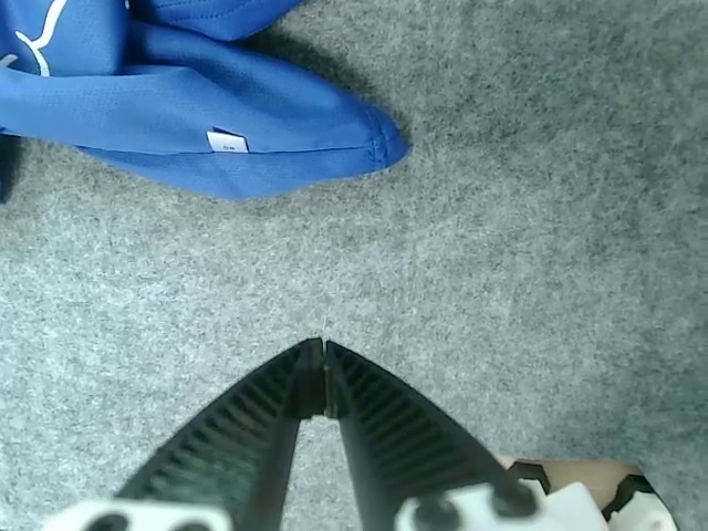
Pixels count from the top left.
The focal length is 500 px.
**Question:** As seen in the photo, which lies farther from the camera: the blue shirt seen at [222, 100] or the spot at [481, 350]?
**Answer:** The spot at [481, 350]

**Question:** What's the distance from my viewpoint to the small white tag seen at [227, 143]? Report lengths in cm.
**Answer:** Roughly 19.2cm

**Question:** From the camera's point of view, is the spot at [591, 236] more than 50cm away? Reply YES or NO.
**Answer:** NO

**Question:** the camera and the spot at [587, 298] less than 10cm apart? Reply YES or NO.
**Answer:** NO

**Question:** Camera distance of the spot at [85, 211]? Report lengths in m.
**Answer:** Roughly 0.241m

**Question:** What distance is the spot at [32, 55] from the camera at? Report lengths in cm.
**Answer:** Roughly 18.3cm

